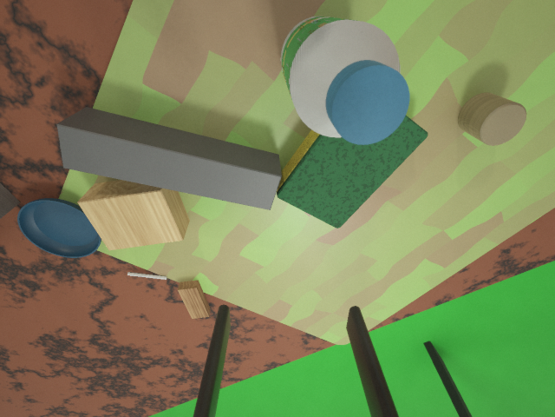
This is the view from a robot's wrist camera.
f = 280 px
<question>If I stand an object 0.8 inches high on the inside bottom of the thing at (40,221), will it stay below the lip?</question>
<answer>no</answer>
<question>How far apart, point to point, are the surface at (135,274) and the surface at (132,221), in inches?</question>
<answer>4.3</answer>
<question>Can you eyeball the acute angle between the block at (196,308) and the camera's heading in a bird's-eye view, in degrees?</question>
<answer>3</answer>
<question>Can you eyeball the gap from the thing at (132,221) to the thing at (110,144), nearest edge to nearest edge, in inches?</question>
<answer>0.3</answer>
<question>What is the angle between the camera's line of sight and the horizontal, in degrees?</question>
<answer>55</answer>
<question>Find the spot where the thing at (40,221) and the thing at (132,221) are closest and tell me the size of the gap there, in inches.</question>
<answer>0.5</answer>
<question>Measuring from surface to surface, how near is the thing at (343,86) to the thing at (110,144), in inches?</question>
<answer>2.1</answer>
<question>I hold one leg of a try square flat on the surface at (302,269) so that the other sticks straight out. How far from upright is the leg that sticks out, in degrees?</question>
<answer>0</answer>
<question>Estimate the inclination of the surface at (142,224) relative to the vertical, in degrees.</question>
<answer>90</answer>
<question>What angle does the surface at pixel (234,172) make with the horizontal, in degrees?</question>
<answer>0</answer>
